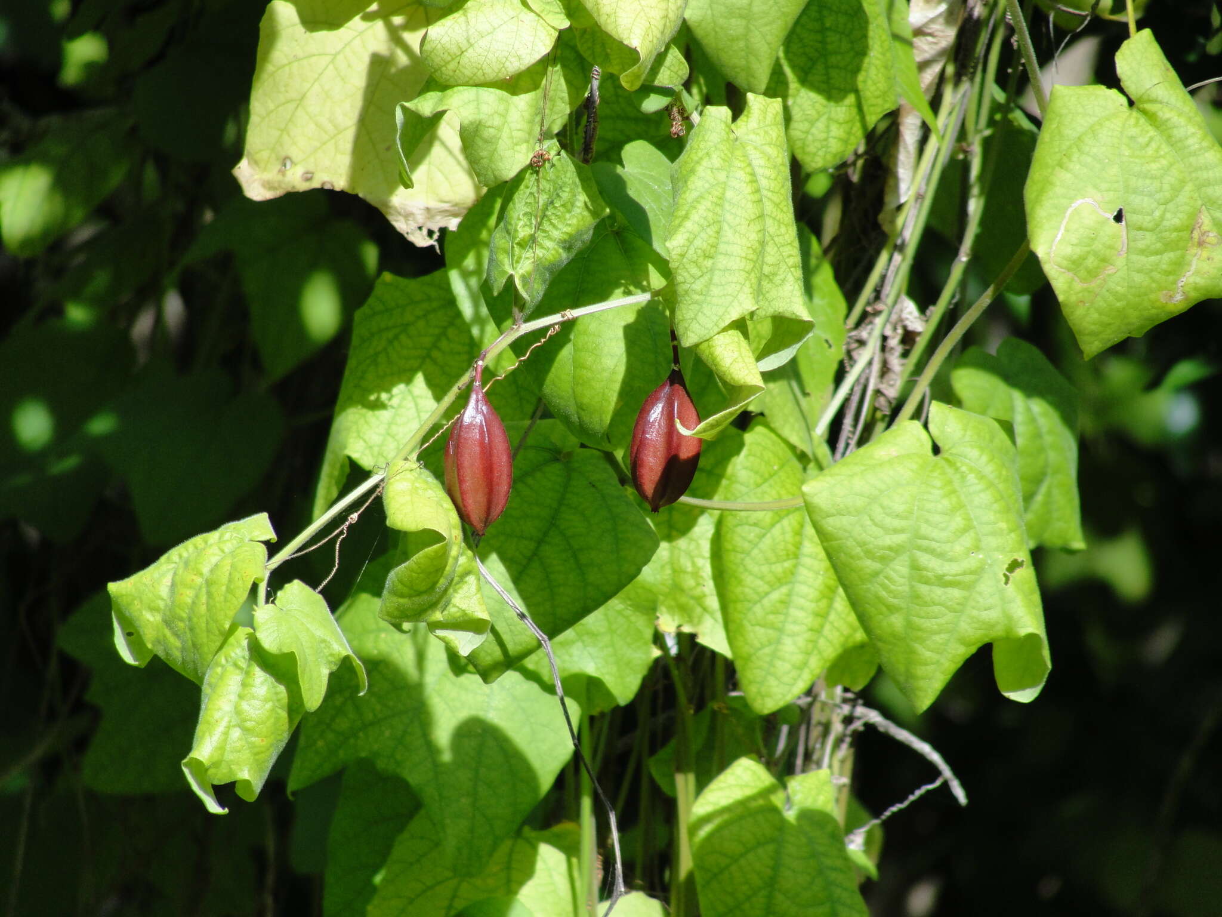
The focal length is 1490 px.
Of the shaded leaf seen at (190,597) and the green leaf seen at (435,730), the one farther from the camera is the green leaf.
Of the surface at (263,273) and the surface at (232,701), the one farther from the camera is the surface at (263,273).
Along the camera's viewing axis, the dried seed pod seen at (479,462) is 44.6 centimetres out.
In this image, the depth of the green stem seen at (431,422) is roughly 45.5 centimetres.
